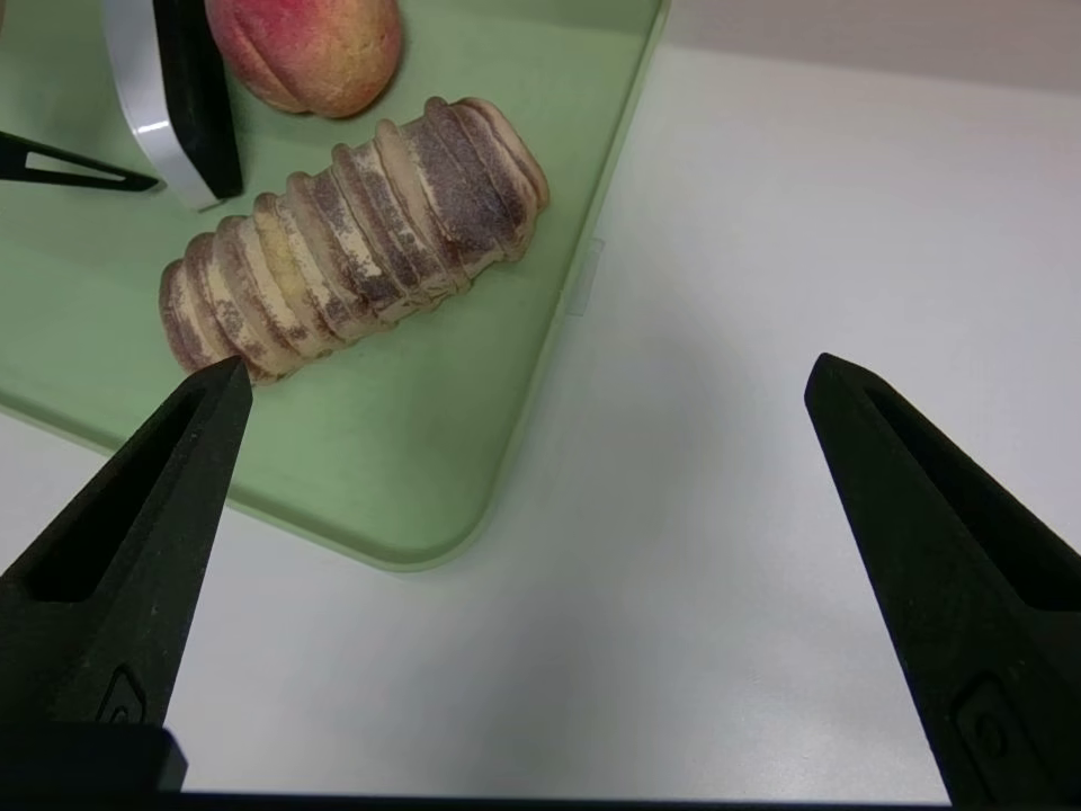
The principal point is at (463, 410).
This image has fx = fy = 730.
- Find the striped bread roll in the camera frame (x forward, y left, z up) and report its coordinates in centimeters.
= (25.3, 3.8, 5.6)
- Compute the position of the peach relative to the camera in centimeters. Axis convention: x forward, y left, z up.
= (26.3, 5.6, 13.1)
